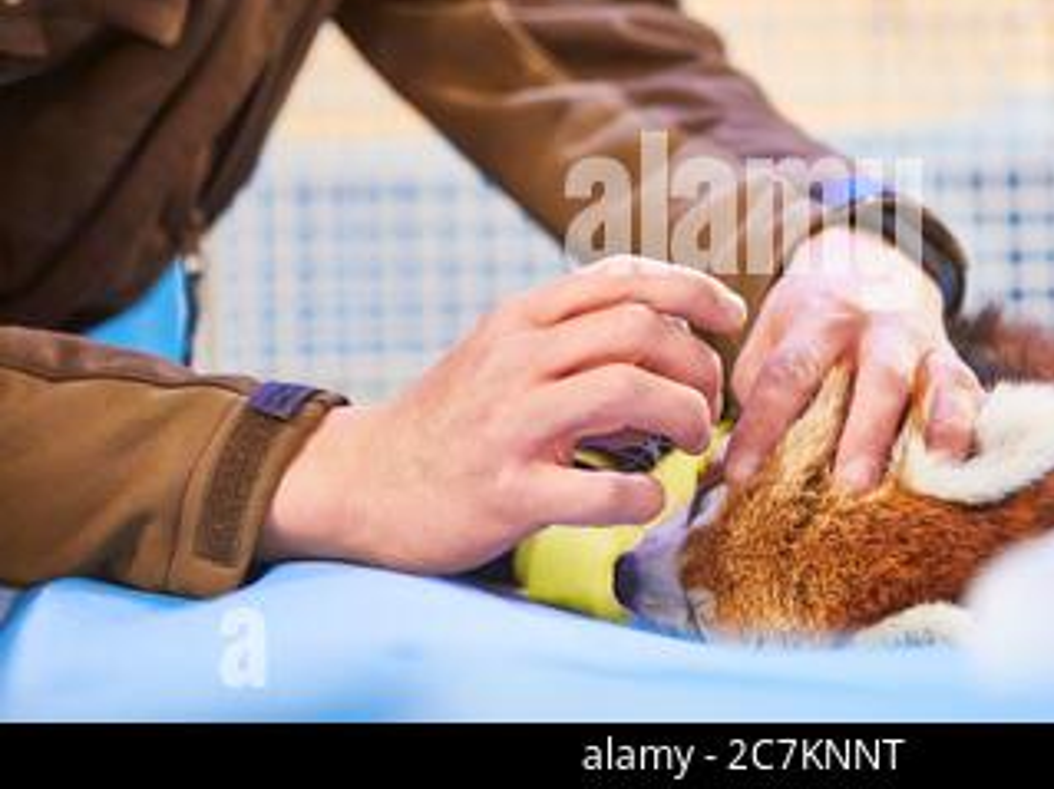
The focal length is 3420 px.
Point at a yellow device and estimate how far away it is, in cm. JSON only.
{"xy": [602, 549], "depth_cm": 112.3}
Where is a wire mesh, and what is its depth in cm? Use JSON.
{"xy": [854, 57], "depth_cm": 147.7}
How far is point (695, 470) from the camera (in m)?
1.118
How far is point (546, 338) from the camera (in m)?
1.097
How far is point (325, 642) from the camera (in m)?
1.055
